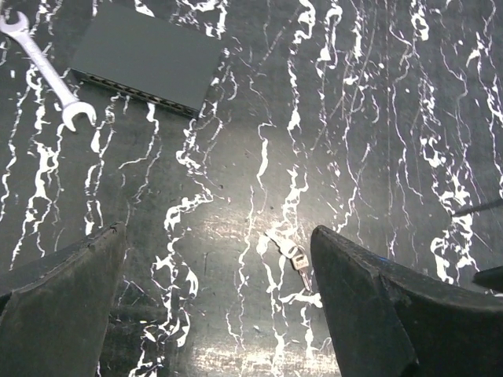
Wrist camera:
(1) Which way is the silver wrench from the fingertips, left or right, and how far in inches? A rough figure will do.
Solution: 10 inches to the left
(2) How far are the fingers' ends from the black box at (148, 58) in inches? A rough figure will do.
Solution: approx. 12 inches
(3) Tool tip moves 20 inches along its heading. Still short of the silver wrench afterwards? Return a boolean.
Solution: false
